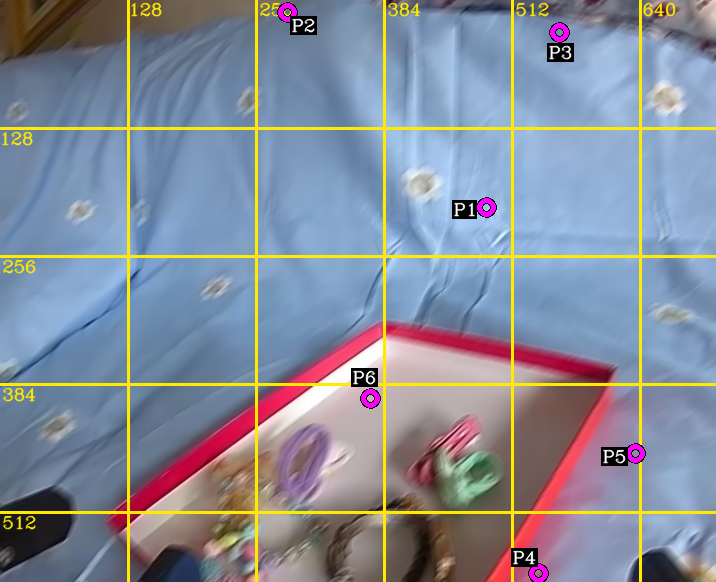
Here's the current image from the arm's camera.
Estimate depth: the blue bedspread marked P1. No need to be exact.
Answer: 23 in
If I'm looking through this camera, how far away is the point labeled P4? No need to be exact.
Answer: 8 in
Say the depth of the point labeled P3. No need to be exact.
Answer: 23 in
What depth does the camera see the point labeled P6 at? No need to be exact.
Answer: 15 in
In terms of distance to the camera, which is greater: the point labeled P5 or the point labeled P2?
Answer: The point labeled P2
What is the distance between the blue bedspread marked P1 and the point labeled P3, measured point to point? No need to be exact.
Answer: 11 in
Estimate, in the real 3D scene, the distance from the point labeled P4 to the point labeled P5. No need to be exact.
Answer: 5 in
